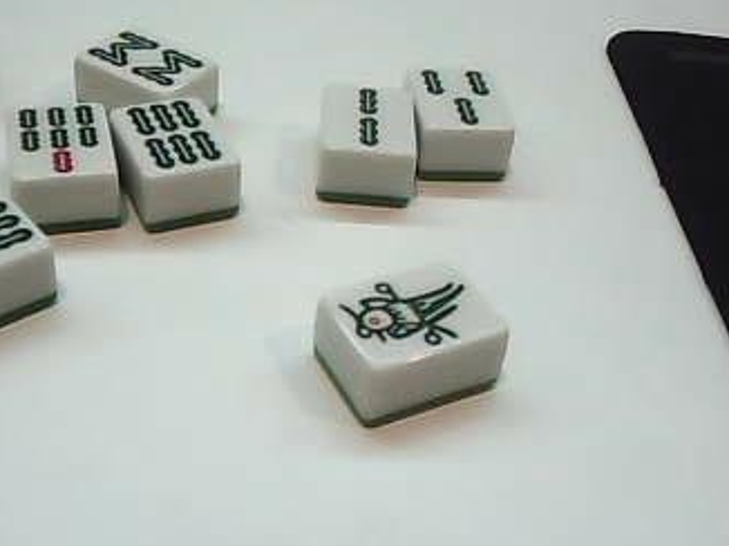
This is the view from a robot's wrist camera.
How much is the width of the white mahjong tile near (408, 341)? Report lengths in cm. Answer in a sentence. From the image, the width of the white mahjong tile near (408, 341) is estimated at 4.8 cm.
